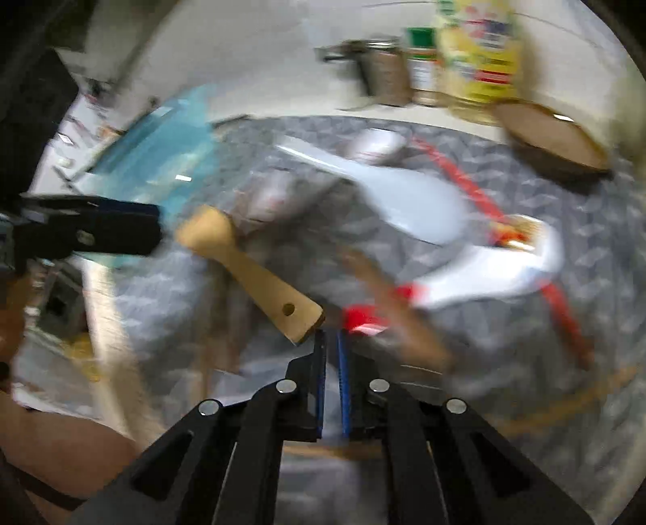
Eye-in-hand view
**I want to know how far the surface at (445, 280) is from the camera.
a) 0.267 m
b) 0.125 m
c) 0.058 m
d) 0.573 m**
b

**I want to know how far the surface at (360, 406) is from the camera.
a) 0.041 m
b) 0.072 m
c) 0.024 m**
b

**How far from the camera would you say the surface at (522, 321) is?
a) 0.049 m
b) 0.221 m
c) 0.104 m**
c

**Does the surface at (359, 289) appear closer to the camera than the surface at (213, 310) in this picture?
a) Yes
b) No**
a

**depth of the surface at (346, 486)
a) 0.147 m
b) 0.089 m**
b

